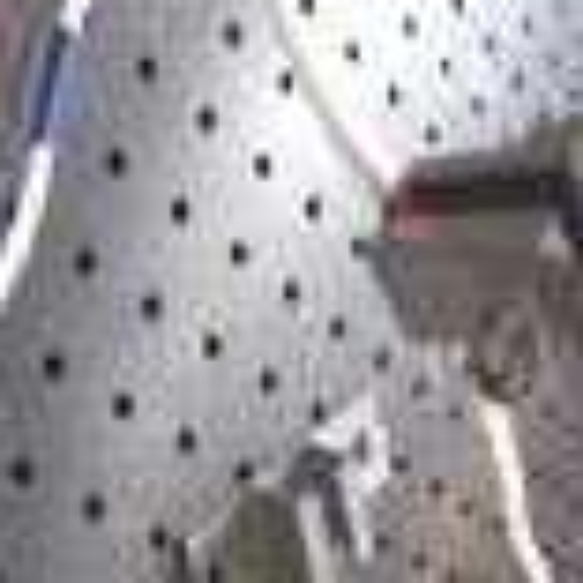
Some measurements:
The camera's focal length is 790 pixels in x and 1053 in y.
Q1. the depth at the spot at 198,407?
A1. 25.7 cm.

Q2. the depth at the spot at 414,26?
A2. 32.1 cm.

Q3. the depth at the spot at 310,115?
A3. 28.5 cm.

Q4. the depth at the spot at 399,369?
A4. 31.9 cm.

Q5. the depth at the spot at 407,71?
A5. 31.7 cm.

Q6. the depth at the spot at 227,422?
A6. 26.5 cm.

